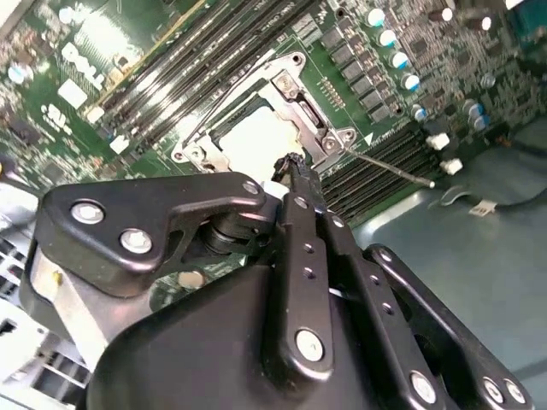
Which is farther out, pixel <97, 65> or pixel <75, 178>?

Pixel <75, 178>

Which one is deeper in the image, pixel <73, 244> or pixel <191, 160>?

Pixel <191, 160>

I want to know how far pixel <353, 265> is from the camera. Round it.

0.10m

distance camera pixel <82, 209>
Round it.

0.07m

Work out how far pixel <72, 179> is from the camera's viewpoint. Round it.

0.23m

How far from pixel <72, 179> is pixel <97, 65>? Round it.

0.08m

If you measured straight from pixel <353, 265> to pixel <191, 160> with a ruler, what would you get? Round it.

0.15m

